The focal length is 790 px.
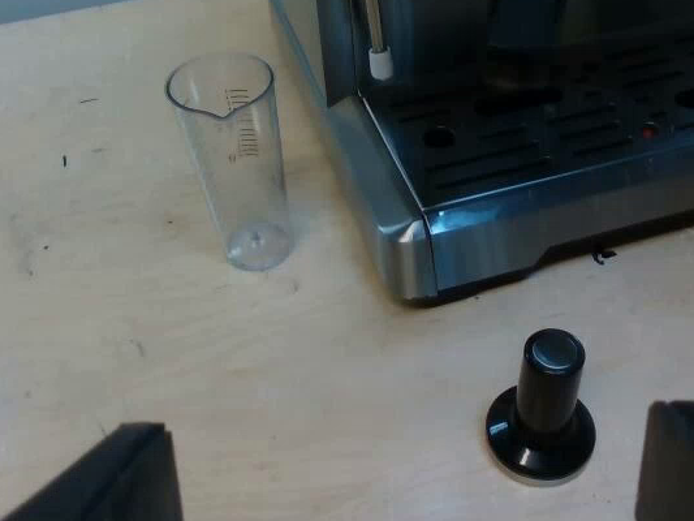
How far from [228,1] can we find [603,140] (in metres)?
0.38

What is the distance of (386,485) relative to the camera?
0.36 metres

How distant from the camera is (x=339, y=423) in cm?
38.1

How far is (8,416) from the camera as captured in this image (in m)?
0.40

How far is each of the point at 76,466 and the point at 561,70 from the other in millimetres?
436

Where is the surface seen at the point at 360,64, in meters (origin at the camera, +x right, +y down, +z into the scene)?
(0.008, -0.112, 0.457)

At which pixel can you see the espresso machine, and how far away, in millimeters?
(581,156), 421 millimeters

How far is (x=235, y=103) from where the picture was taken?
1.364ft

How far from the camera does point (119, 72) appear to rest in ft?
2.01

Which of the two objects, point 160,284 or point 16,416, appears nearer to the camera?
point 16,416

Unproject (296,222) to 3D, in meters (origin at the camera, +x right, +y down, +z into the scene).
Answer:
(-0.031, -0.023, 0.484)

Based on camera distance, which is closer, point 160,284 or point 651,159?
point 651,159

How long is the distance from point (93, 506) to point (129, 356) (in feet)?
1.12

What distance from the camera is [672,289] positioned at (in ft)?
1.40

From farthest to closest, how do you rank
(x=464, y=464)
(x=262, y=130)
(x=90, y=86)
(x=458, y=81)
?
(x=90, y=86), (x=458, y=81), (x=262, y=130), (x=464, y=464)

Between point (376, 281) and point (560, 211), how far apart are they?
0.11 metres

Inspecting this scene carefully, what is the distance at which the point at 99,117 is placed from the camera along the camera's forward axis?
573 millimetres

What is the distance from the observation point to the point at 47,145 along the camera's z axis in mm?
554

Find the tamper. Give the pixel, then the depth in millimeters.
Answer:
(542, 410), 327 millimeters
